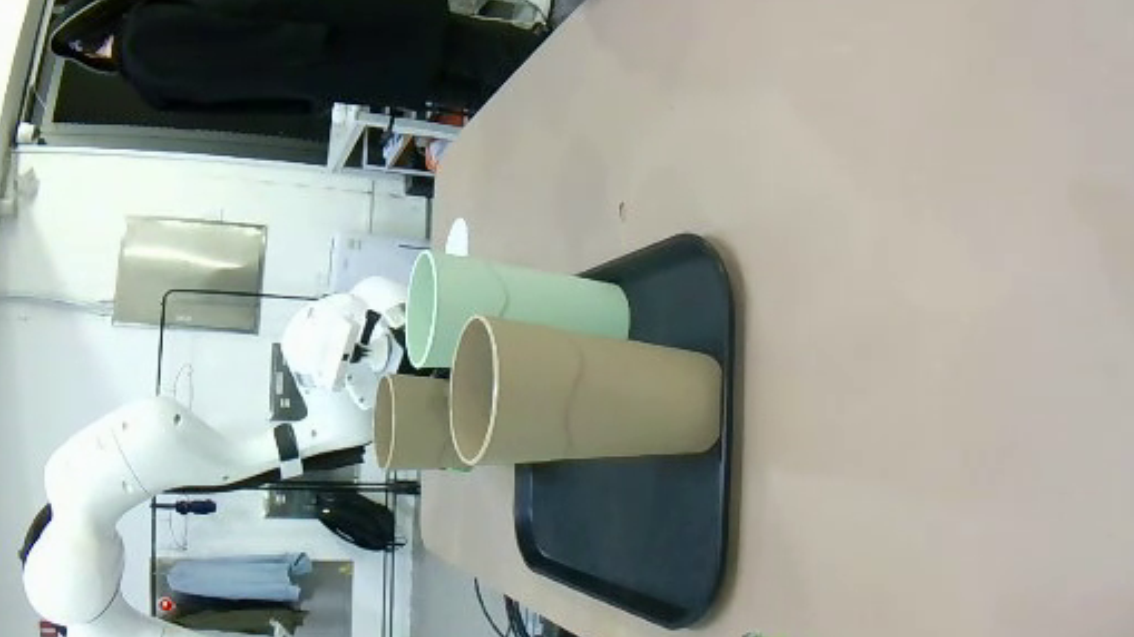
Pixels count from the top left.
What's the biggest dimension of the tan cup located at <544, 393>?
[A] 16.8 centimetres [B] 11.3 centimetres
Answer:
[A] 16.8 centimetres
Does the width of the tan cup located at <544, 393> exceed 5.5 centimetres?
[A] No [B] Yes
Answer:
[B] Yes
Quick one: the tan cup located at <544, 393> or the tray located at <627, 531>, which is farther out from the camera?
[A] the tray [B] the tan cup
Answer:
[A] the tray
